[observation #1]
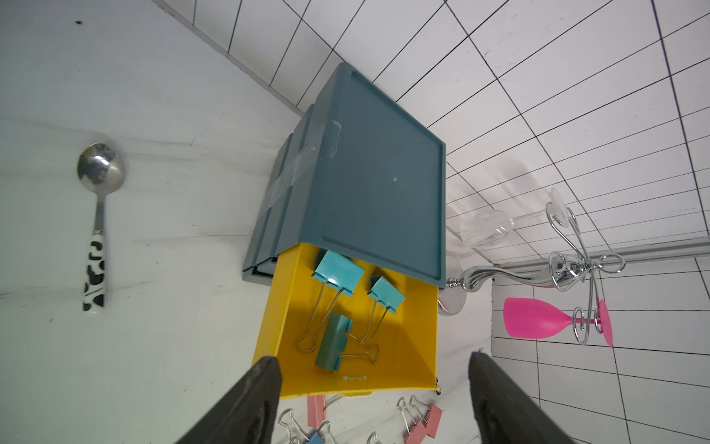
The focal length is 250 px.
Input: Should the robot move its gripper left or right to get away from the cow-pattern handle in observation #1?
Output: right
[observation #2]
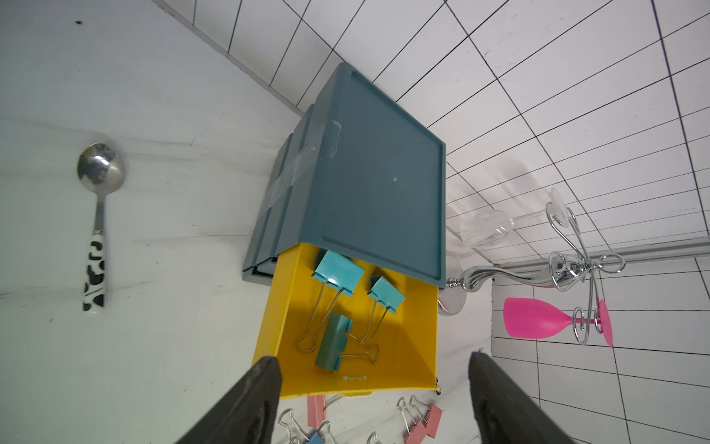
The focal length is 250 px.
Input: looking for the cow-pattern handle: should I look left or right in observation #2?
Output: left
